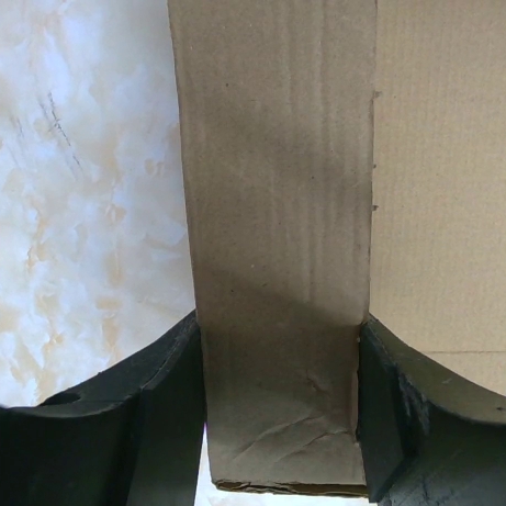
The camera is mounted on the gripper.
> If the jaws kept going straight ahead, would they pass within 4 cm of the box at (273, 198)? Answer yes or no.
no
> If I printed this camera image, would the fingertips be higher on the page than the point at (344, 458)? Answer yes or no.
yes
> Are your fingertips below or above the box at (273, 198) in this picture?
below
